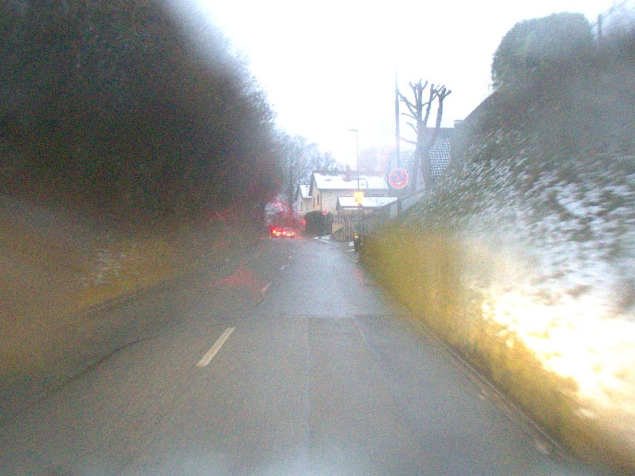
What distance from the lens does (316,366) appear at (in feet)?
27.9

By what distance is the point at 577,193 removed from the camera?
9.13 metres

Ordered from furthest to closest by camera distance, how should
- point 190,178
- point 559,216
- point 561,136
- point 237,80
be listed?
point 190,178 > point 237,80 > point 561,136 > point 559,216

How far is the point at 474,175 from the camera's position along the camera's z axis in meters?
15.5

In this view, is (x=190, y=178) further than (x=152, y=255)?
Yes

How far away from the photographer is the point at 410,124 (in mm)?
28394

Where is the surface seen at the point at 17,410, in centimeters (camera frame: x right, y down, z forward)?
(-255, 139, 650)

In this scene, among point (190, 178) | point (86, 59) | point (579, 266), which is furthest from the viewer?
point (190, 178)

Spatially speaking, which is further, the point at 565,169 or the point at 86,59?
the point at 86,59

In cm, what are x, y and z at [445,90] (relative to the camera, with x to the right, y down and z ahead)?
(466, -513, 2775)

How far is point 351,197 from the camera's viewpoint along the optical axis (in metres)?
55.4

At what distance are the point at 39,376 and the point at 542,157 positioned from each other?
7431mm

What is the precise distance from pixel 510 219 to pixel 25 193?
34.5ft

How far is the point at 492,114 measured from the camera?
17.0m

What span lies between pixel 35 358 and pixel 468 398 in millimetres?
5504

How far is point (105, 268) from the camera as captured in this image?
55.1ft

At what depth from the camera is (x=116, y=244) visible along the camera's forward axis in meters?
19.0

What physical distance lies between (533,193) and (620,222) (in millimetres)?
2970

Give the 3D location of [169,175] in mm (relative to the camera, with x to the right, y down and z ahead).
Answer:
(-5699, -2295, 29431)

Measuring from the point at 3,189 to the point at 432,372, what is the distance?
33.1 ft

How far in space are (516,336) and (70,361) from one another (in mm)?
5042

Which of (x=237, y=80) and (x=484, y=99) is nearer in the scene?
(x=484, y=99)

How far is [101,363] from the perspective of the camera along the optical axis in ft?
28.9
